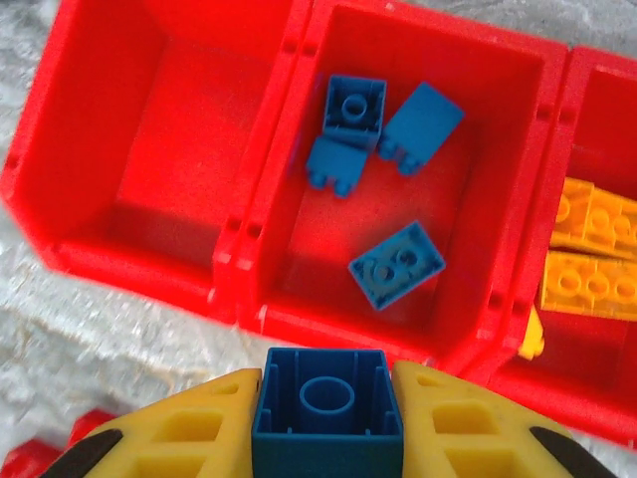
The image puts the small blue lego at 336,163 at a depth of 222 millimeters.
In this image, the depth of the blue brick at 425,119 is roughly 222 millimeters.
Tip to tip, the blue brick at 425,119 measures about 45 millimeters.
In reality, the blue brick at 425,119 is 31 millimeters wide.
